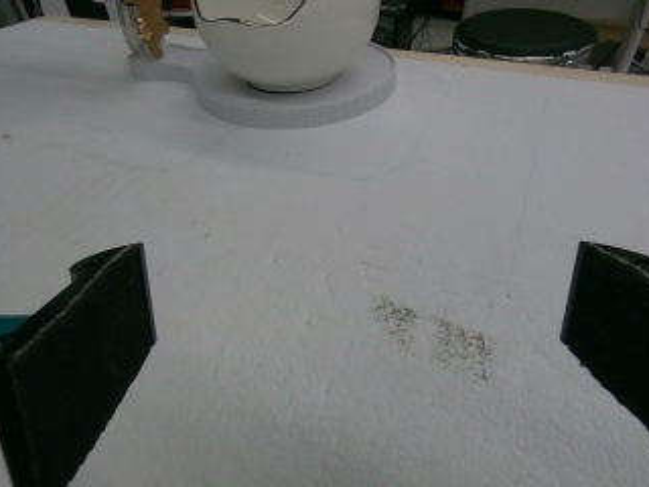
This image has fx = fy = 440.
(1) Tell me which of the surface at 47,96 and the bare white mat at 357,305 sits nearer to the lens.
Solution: the bare white mat at 357,305
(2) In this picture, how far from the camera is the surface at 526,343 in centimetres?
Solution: about 18 cm
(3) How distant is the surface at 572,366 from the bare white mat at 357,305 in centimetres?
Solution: about 8 cm
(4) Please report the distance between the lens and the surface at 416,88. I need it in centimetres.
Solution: about 36 cm
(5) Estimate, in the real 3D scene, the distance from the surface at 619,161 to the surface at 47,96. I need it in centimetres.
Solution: about 45 cm
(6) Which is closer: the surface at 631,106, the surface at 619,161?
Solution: the surface at 619,161
